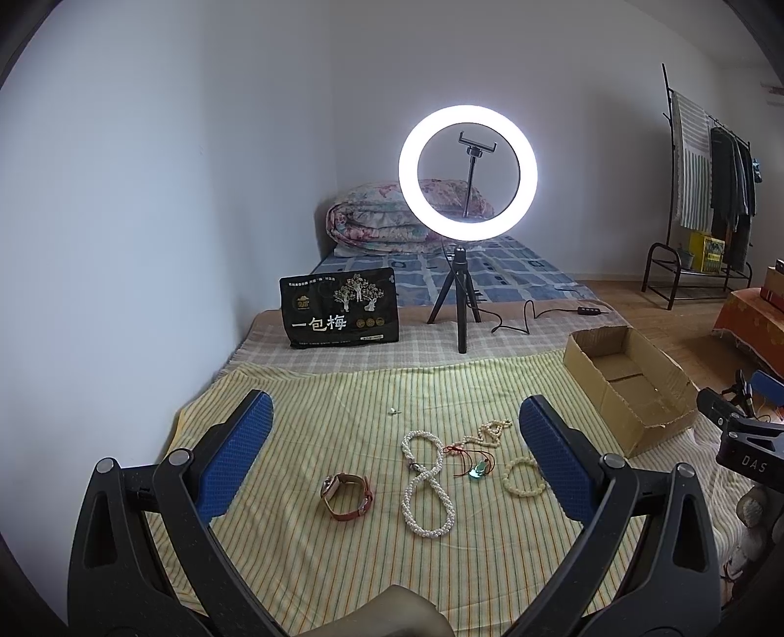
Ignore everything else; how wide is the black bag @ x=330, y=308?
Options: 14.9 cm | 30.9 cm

14.9 cm

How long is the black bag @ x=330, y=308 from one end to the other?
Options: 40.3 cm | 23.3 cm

23.3 cm

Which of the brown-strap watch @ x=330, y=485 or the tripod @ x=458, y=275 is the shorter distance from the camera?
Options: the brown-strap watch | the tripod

the brown-strap watch

